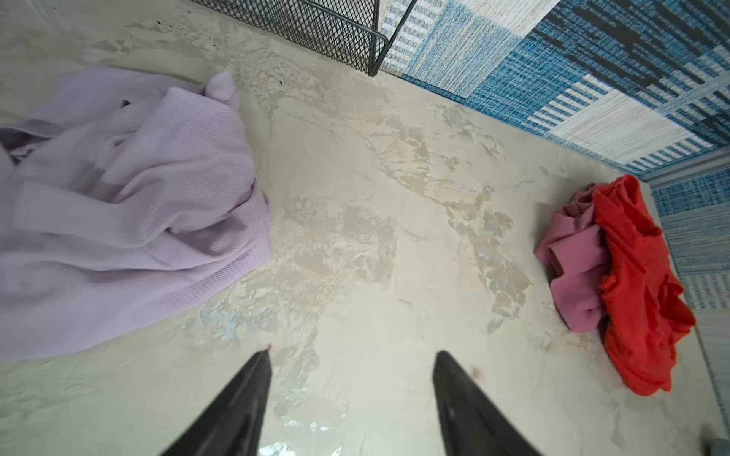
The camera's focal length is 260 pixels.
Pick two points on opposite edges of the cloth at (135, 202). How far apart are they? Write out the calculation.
Real size ≈ 24.1 cm
Endpoints: (135, 70), (135, 330)
Apparent size = 330 − 70 = 260 px
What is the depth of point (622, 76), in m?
0.409
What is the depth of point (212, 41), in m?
0.308
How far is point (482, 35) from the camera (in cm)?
36.5
